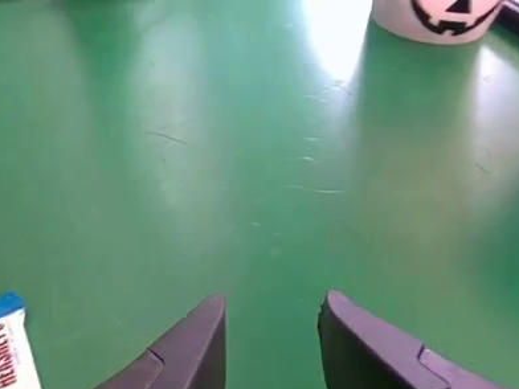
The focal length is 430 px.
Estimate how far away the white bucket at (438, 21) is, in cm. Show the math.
Real size: about 10.1 cm
Edge pixels: (375, 22), (493, 22)
Apparent size = 493 - 375 = 118 px
Depth = focal length * real size / apparent size = 430 * 10.1 / 118 = 36.8 cm
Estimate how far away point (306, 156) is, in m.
0.283
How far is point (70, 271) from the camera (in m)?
0.221
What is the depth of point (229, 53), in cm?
36.5
